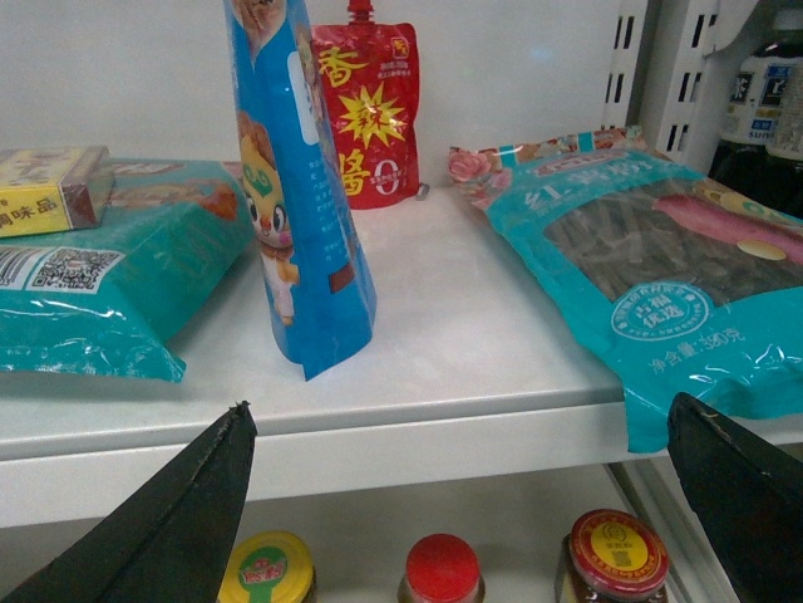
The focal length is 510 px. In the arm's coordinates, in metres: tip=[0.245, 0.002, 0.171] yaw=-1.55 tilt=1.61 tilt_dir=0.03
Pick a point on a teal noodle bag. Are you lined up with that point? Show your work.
Teal noodle bag: pixel (670, 273)
Going straight down, the gripper lands: below the picture
Gap right in the picture ≈ 0.122 m
Gap up in the picture ≈ 0.155 m
Picture right, in the arm's axes = (cos(yaw), sin(yaw)) = (cos(-1.55), sin(-1.55)) = (0.021, -1.000)
Picture up, in the arm's axes = (-sin(yaw), cos(yaw)) = (1.000, 0.021)
Move = gap right · picture right + gap up · picture up = 0.122 · (0.021, -1.000) + 0.155 · (1.000, 0.021) = (0.158, -0.119) m
Goal = tip + move = (0.245, 0.002) + (0.158, -0.119) = (0.403, -0.117) m
Distance to move = √(0.158² + (-0.119)²) = 0.198 m
Lined up (within 0.02 m)? 0.198 ≥ 0.02, so no
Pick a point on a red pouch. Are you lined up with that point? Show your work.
Red pouch: pixel (366, 57)
Going straight down, the gripper lands: below the picture
Gap right in the picture ≈ -0.044 m
Gap up in the picture ≈ 0.389 m
Picture right, in the arm's axes = (cos(yaw), sin(yaw)) = (cos(-1.55), sin(-1.55)) = (0.021, -1.000)
Picture up, in the arm's axes = (-sin(yaw), cos(yaw)) = (1.000, 0.021)
Move = gap right · picture right + gap up · picture up = -0.044 · (0.021, -1.000) + 0.389 · (1.000, 0.021) = (0.388, 0.052) m
Goal = tip + move = (0.245, 0.002) + (0.388, 0.052) = (0.633, 0.054) m
Distance to move = √(0.388² + 0.052²) = 0.391 m
Lined up (within 0.02 m)? 0.391 ≥ 0.02, so no
